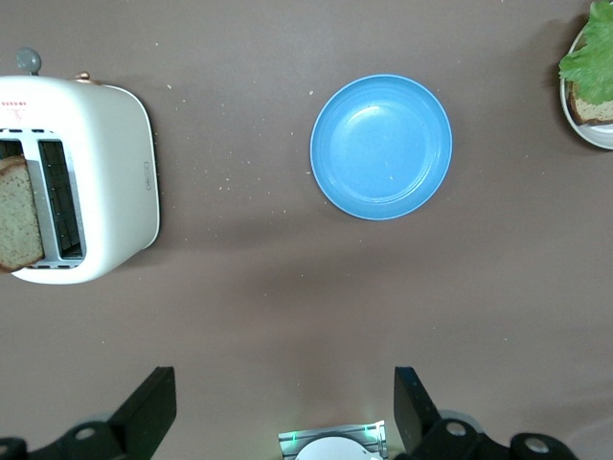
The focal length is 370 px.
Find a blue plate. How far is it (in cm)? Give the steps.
Location: (381, 133)
Opposite edges: (381, 75), (381, 218)
Size in the image = 218 − 75 = 143 px
Actual size ≈ 19.8 cm
Distance from the camera = focal length × actual size / size in the image = 370 × 19.8 / 143 = 51.2 cm
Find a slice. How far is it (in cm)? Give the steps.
Location: (20, 232)
Opposite edges: (22, 157), (22, 267)
Size in the image = 267 − 157 = 110 px
Actual size ≈ 11.3 cm
Distance from the camera = focal length × actual size / size in the image = 370 × 11.3 / 110 = 38.0 cm
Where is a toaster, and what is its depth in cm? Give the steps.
Location: (81, 131)
Opposite edges: (69, 80), (90, 279)
Size in the image = √((90 − 69)² + (279 − 80)²) = 200 px
Actual size ≈ 21.3 cm
Distance from the camera = focal length × actual size / size in the image = 370 × 21.3 / 200 = 39.4 cm
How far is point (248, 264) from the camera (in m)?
0.587
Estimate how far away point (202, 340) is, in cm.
62.3
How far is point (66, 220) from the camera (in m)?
0.417
